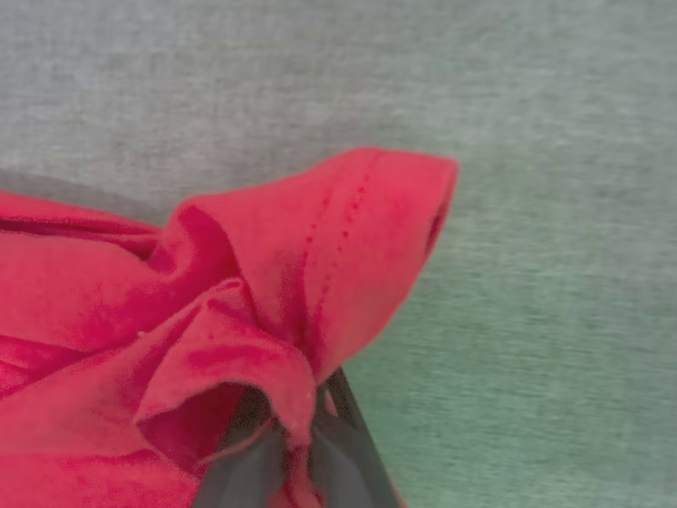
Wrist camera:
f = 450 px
Looking at this photo, what's the depth of the surface at (580, 80)? Roughly is fine. Tell me briefly.
The camera is 4in from the surface at (580, 80).
the camera and the surface at (403, 9) more than 6in apart?
No
Please tell me the depth of the surface at (434, 47) as seen from the camera. Roughly is fine. Tell me briefly.
I'd estimate 4in.
At what distance from the camera does the surface at (263, 73) appear? Roughly is fine. Tell me briefly.
I'd say 4in.
